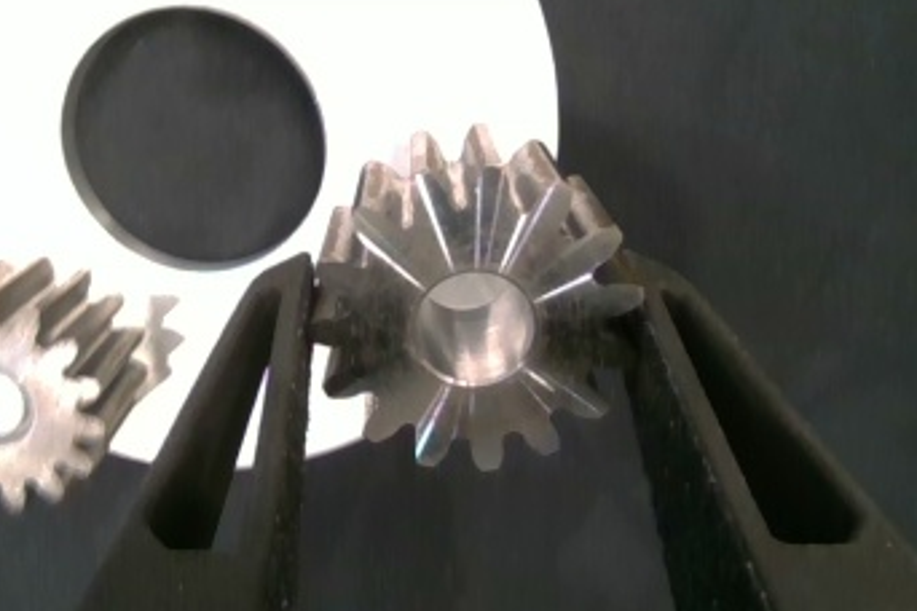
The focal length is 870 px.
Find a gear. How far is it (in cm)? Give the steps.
Location: (467, 309)
Endpoints: (421, 460), (522, 149)
Span in pixels = √((522 - 421)² + (460 - 149)²) = 327 px
Real span ≈ 4.3 cm
Distance = focal length · real span / span in pixels = 870 · 4.3 / 327 = 11.4 cm
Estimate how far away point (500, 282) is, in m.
0.108
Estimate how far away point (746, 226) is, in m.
0.172
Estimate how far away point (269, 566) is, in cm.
7.5
